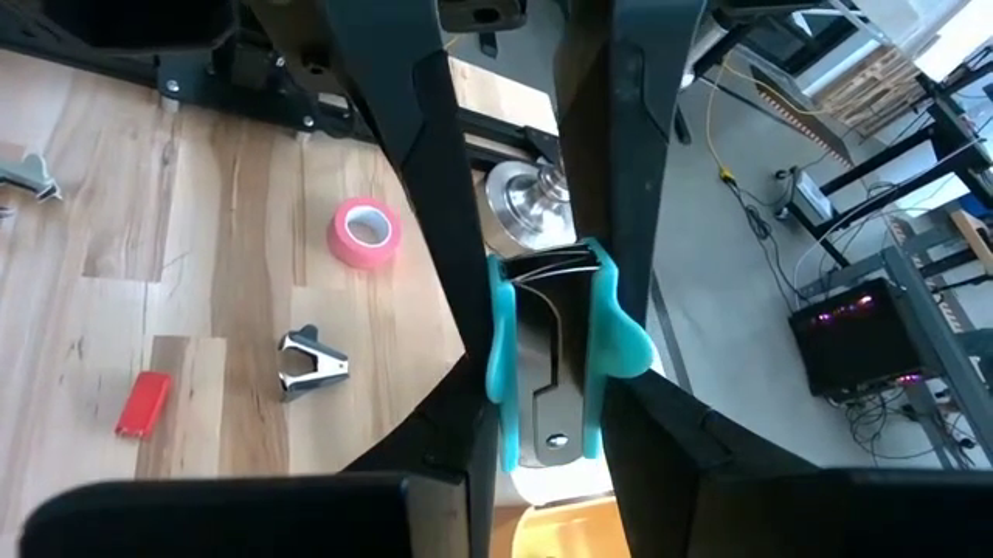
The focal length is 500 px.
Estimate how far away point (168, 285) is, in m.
0.361
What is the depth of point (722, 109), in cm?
368.4
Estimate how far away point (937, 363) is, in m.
2.093
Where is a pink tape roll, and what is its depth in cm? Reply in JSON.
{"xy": [363, 216], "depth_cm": 47.0}
